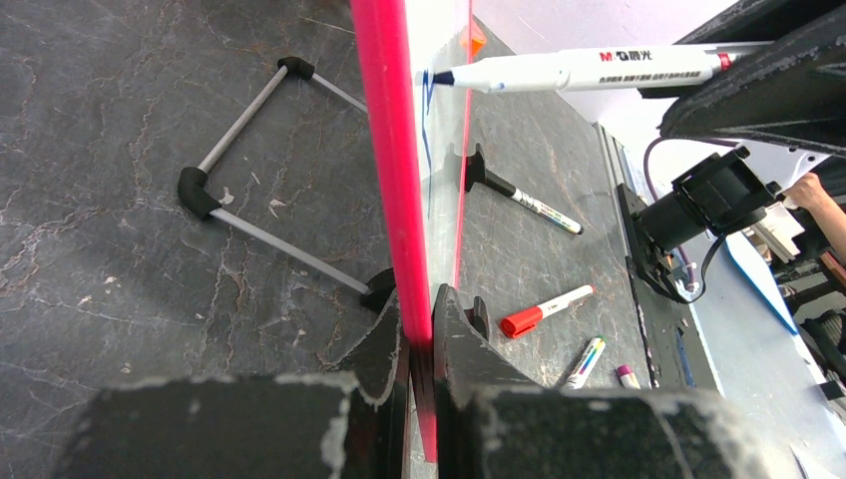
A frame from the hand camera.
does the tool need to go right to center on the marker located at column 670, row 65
Yes.

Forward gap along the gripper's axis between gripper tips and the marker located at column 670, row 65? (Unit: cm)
Approx. 2.6cm.

